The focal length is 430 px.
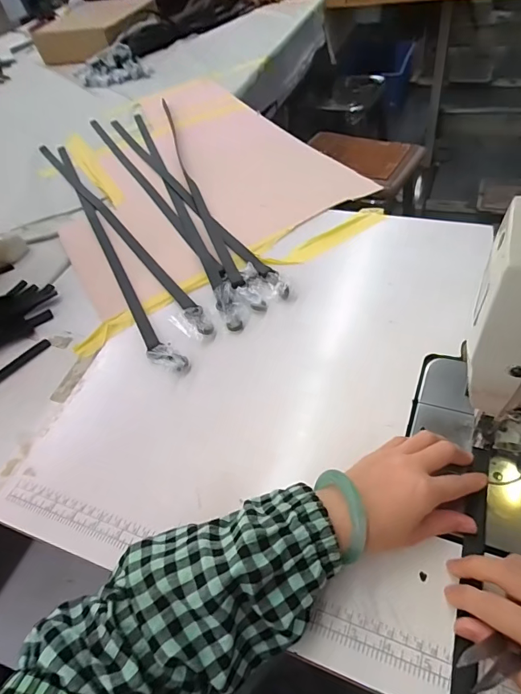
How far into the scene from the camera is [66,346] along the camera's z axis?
544 mm

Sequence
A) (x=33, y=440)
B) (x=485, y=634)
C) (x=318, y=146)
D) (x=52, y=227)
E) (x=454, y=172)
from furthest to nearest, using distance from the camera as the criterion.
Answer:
(x=454, y=172)
(x=318, y=146)
(x=52, y=227)
(x=33, y=440)
(x=485, y=634)

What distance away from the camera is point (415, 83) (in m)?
2.251

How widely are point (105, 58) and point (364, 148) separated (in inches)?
27.05

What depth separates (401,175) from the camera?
1.102 m

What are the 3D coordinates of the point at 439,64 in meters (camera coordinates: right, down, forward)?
(0.608, -0.952, 1.493)

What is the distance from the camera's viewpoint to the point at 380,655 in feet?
0.920

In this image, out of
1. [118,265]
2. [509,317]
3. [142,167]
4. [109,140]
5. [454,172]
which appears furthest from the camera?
[454,172]

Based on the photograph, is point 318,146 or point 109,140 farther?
point 318,146

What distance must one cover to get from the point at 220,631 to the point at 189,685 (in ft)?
0.133

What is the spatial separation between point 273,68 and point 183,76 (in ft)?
0.767

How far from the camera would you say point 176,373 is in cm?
47.7

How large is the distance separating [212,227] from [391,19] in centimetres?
200.0

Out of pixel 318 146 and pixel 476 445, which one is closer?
pixel 476 445

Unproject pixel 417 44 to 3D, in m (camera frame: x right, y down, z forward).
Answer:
(0.750, -1.435, 2.110)

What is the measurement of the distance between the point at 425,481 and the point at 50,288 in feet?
1.791

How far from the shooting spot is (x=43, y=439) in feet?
1.497

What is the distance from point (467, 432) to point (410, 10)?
2.269 meters

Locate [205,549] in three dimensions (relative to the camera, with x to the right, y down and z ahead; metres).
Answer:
(-0.038, 0.139, 0.287)

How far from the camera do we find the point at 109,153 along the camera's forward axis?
88.7cm

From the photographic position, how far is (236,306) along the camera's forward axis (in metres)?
0.516

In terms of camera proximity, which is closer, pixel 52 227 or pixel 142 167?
pixel 52 227

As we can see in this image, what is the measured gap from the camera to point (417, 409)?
0.400 m
